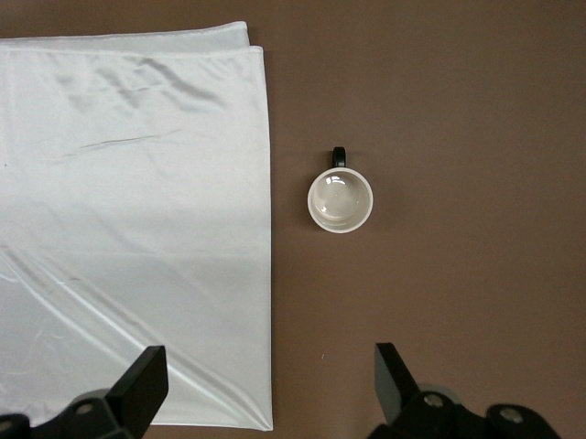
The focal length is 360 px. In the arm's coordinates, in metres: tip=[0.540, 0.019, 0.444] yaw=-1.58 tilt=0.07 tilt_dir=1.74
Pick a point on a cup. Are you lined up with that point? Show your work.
Cup: at (341, 194)
Where the gripper would land: (303, 222)
Offset right in the image ≈ 0.064 m
Offset up in the image ≈ 0.048 m
Image right, in the arm's axes = (cos(yaw), sin(yaw)) = (cos(-1.58), sin(-1.58)) = (-0.009, -1.000)
Image up, in the arm's axes = (-sin(yaw), cos(yaw)) = (1.000, -0.009)
Move = offset right · image right + offset up · image up = 0.064 · (-0.009, -1.000) + 0.048 · (1.000, -0.009) = (0.047, -0.064) m
Target = tip + move = (0.540, 0.019) + (0.047, -0.064) = (0.587, -0.045) m
Length of the move = √(0.047² + (-0.064)²) = 0.079 m
Lined up (within 0.02 m)? 0.079 ≥ 0.02, so no
